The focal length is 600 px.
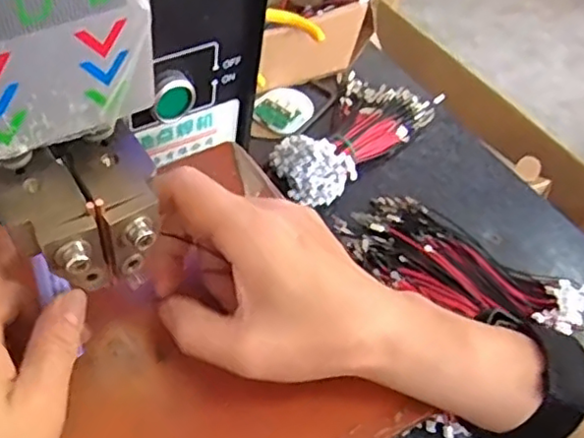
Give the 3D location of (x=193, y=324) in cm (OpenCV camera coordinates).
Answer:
(-4.3, 4.6, 25.4)

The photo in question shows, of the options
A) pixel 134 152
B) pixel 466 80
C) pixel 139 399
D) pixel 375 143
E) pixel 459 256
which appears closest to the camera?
pixel 134 152

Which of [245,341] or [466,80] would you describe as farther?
[466,80]

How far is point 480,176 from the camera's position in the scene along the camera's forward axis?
58.0 cm

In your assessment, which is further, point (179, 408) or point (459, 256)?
point (459, 256)

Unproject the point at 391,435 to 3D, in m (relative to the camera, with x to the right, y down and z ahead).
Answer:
(0.045, 0.099, 0.272)

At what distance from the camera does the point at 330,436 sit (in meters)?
0.27

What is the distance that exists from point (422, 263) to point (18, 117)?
0.36 meters

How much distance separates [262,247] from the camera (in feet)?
0.79

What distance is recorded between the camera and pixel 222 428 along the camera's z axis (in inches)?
10.05

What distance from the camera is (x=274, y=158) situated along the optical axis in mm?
529

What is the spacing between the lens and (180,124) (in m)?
0.41

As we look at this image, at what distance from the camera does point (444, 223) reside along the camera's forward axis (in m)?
0.53

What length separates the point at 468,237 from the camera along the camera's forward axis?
50.9 centimetres

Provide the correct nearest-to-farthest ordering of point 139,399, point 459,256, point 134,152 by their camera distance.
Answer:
point 134,152 < point 139,399 < point 459,256

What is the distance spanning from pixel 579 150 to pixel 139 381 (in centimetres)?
222.3

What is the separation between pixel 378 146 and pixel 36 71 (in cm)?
42.9

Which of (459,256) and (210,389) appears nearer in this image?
(210,389)

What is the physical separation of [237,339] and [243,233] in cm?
4.3

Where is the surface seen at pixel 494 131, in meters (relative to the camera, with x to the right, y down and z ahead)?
(0.354, -0.145, 1.208)

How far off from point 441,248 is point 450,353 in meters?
0.24

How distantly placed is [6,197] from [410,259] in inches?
13.80

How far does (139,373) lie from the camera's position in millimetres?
267
